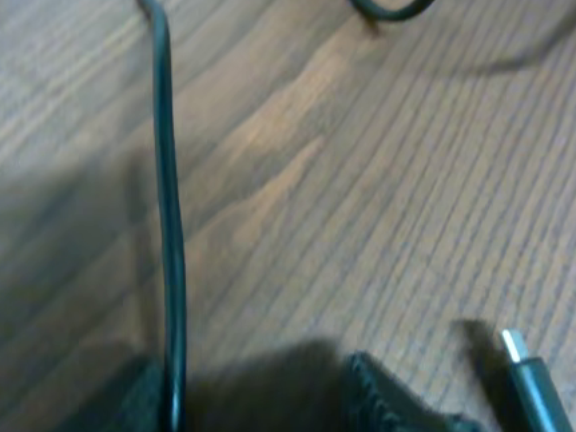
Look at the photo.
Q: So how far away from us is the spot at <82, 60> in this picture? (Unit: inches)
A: 6 inches
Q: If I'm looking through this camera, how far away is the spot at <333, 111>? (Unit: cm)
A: 14 centimetres
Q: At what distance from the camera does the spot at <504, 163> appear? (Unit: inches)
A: 5 inches
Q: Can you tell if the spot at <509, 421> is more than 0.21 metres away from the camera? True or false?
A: false
